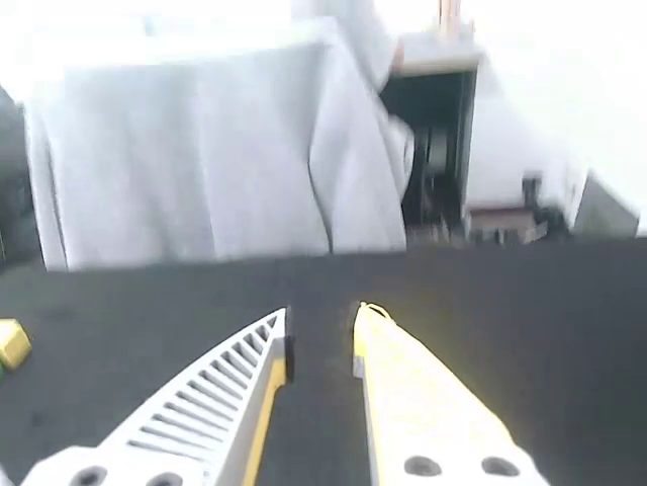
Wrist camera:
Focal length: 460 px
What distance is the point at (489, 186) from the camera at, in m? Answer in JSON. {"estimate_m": 1.70}
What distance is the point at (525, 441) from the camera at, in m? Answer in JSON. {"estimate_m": 0.34}
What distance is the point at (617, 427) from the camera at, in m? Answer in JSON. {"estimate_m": 0.34}
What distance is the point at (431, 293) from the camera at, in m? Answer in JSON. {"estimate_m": 0.49}
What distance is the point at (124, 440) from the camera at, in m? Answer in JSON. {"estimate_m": 0.08}
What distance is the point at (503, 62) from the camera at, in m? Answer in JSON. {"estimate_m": 1.53}
